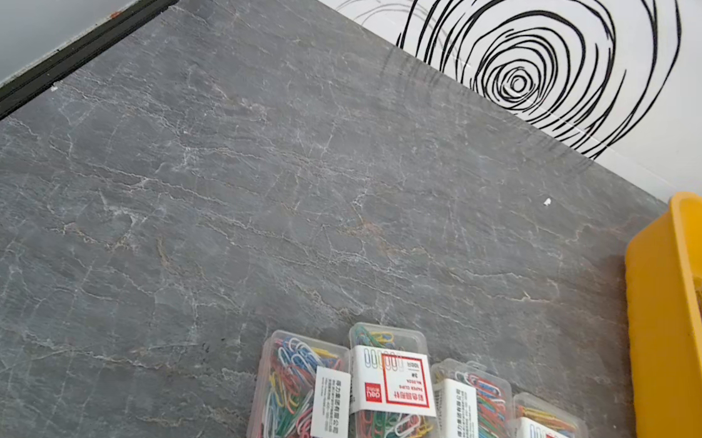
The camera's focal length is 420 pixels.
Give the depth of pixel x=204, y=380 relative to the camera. Approximately 0.229 meters
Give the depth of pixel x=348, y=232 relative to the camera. Approximately 0.336 meters
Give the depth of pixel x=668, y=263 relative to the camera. Approximately 0.374 meters
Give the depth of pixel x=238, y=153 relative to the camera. Approximately 0.338 meters
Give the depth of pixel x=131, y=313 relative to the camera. Approximately 0.233 meters
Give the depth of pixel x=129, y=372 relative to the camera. Approximately 0.216 meters
